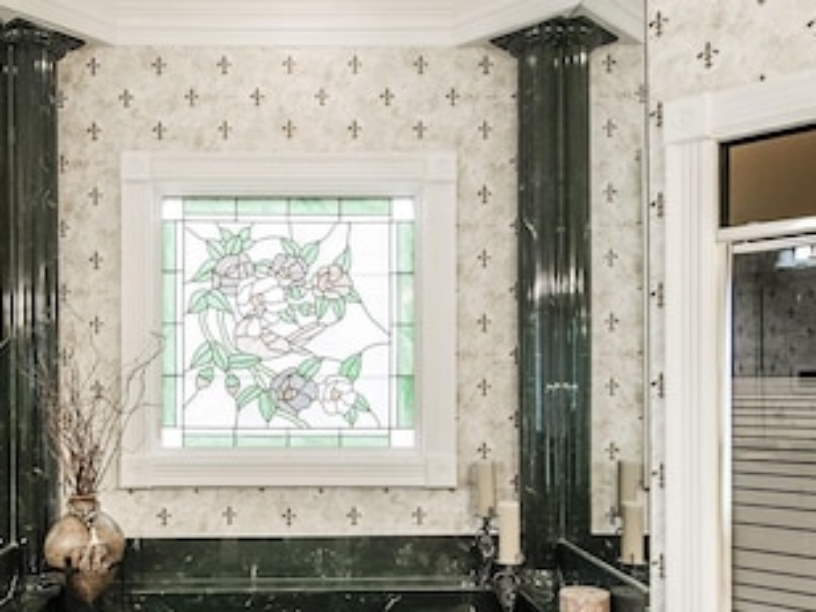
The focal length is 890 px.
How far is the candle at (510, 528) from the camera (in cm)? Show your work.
Opposite edges: (509, 499), (510, 566)
True size ≈ 24.6 cm
Apparent size = √((510 - 509)² + (566 - 499)²) = 67 px
Distance = focal length × true size / apparent size = 890 × 24.6 / 67 = 326.8 cm
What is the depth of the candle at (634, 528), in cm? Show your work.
Opposite edges: (634, 499), (632, 566)
True size ≈ 22.3 cm
Apparent size = √((634 - 632)² + (566 - 499)²) = 67 px
Distance = focal length × true size / apparent size = 890 × 22.3 / 67 = 296.2 cm
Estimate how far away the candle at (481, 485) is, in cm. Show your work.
Opposite edges: (481, 459), (485, 518)
True size ≈ 22.8 cm
Apparent size = √((485 - 481)² + (518 - 459)²) = 59 px
Distance = focal length × true size / apparent size = 890 × 22.8 / 59 = 343.9 cm
